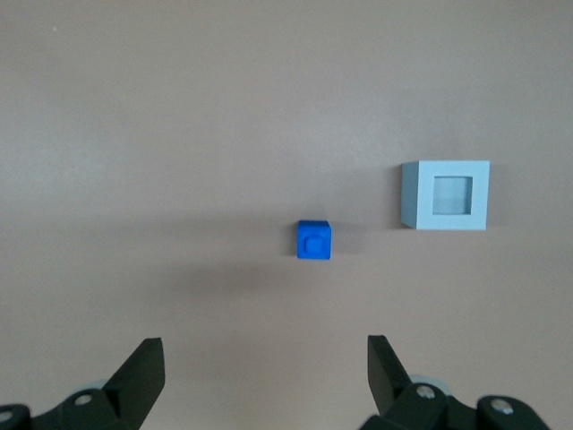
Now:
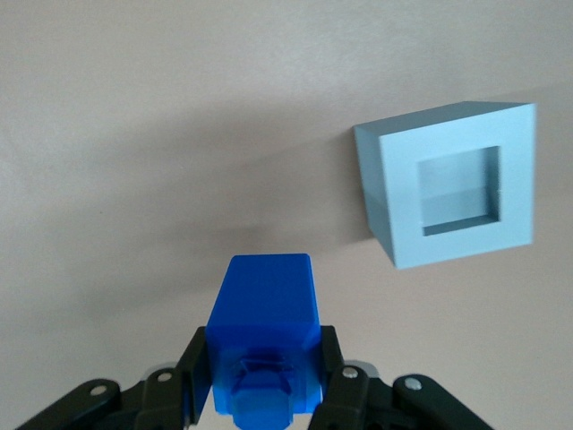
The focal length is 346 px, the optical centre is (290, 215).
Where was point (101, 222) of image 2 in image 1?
[253, 186]
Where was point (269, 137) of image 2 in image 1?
[357, 160]
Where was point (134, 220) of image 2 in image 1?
[272, 189]
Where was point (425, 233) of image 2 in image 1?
[433, 213]
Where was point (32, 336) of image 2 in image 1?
[185, 247]
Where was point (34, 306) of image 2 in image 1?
[194, 228]
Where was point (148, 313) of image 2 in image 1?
[259, 247]
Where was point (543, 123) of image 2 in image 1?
[502, 183]
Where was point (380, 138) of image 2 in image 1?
[419, 162]
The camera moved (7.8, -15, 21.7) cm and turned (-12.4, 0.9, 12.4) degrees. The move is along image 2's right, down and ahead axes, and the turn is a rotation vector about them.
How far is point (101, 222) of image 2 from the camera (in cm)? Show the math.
In image 1: (253, 186)
Lens distortion: small
With the camera's turn undone = (253, 186) rotated by (12.4, -0.9, -12.4) degrees = (232, 118)
Shift in x = 232 - 101 = 131 px
Pixels from centre = 232 - 290 = -58 px
Depth = (focal length * move right - pixels from centre * move ahead) / shift = (346 * 7.8 - (-58) * 21.7) / 131 = (2698.8 - (-1258.6)) / 131 = 3957.4 / 131 = 30.2 cm
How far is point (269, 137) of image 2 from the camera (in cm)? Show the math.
In image 1: (357, 160)
Lens distortion: small
With the camera's turn undone = (357, 160) rotated by (12.4, -0.9, -12.4) degrees = (333, 66)
Shift in y = 66 - 137 = -71 px
Pixels from centre = 66 - 215 = -149 px
Depth = (focal length * move down - pixels from centre * move ahead) / shift = (346 * (-15) - (-149) * 21.7) / (-71) = (-5190 - (-3233.3)) / (-71) = -1956.7 / (-71) = 27.6 cm
